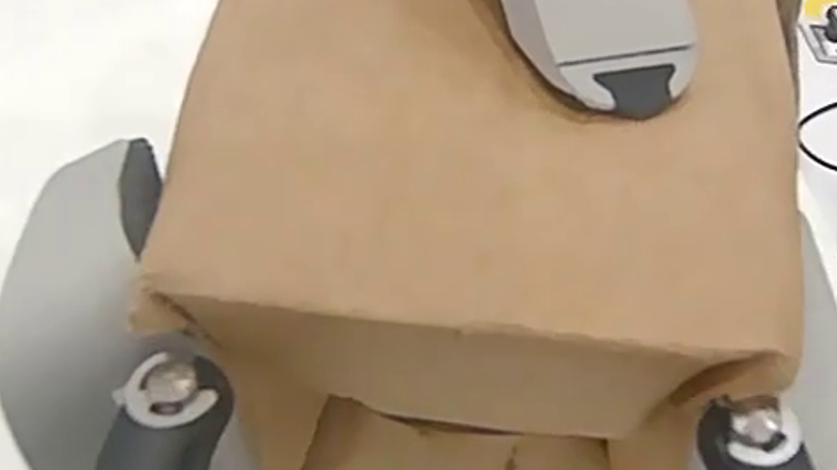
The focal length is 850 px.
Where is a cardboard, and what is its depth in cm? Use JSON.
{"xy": [471, 299], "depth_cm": 9.3}
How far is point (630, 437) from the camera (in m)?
0.113
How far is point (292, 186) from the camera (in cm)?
9.8
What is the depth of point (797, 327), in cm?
9.3
